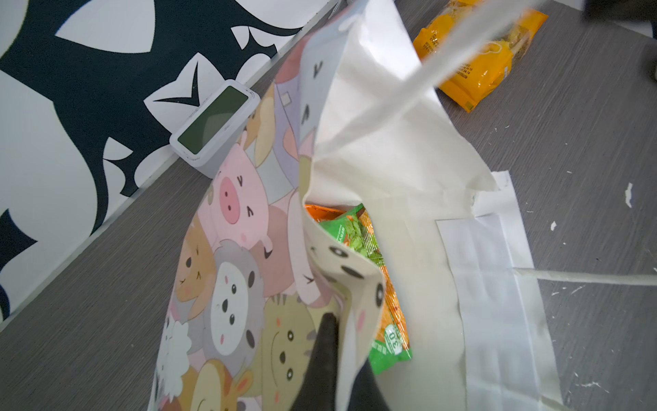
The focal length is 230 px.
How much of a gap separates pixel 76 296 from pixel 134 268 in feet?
0.27

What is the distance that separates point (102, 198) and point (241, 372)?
0.39 m

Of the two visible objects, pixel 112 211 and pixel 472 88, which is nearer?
pixel 472 88

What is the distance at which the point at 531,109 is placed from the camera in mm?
354

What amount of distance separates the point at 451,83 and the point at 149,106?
446 millimetres

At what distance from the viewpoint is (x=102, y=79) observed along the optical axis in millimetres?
283

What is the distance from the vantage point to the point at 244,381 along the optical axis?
130mm

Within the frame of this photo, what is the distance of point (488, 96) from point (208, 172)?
0.45m

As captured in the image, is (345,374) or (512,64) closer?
(345,374)

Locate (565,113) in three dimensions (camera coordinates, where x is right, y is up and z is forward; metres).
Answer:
(0.347, 0.116, 0.346)

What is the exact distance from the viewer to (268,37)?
42.8 centimetres

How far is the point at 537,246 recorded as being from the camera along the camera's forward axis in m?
0.29

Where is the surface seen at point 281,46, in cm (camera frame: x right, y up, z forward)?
(-10.9, 28.0, 46.0)

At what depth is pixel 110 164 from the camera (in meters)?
0.34

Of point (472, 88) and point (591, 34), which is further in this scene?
point (591, 34)

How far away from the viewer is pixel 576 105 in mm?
349

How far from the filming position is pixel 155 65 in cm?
31.8
